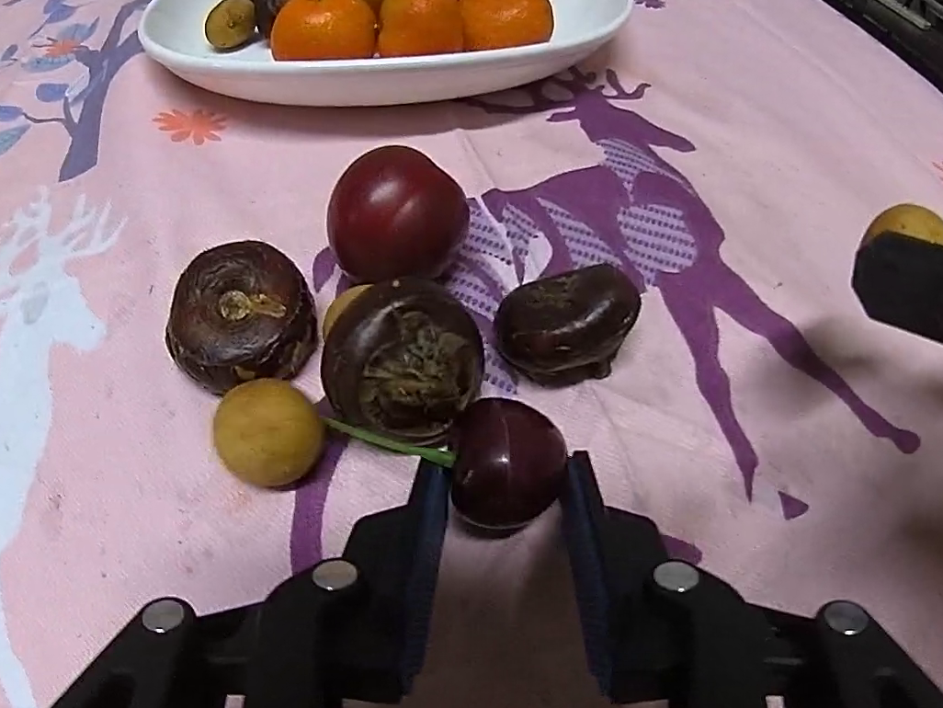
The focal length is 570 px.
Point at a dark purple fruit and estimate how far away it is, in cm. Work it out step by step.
Position in the image: (507, 446)
Edges: (507, 530), (509, 400)
Size in the image = sqrt((509 - 507)**2 + (530 - 400)**2) = 130 px
Physical size ~ 2.7 cm
Depth = focal length * physical size / size in the image = 570 * 2.7 / 130 = 11.8 cm
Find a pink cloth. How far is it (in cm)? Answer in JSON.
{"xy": [38, 483], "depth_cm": 11.0}
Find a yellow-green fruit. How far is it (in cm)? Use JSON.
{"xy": [267, 425], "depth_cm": 10.9}
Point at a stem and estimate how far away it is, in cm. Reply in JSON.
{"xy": [441, 458], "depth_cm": 11.7}
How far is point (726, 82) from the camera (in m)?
0.263
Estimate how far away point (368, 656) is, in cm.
6.6
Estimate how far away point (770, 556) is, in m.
0.121
